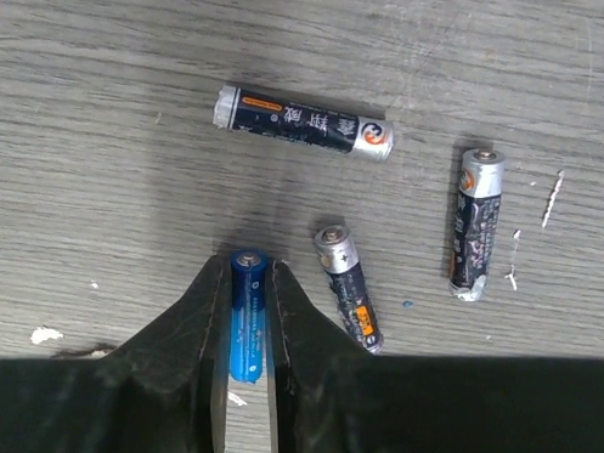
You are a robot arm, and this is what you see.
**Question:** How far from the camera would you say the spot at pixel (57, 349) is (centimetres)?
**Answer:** Roughly 16.2 cm from the viewpoint.

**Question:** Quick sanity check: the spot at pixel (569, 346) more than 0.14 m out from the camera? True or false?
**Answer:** true

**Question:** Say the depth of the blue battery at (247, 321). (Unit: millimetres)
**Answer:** It's about 140 mm away.

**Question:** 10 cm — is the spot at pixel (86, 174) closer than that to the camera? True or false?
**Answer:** false

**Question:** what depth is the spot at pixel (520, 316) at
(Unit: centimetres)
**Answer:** Roughly 16.6 cm.

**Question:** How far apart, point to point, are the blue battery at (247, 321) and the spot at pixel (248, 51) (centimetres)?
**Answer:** Looks like 6.9 cm.

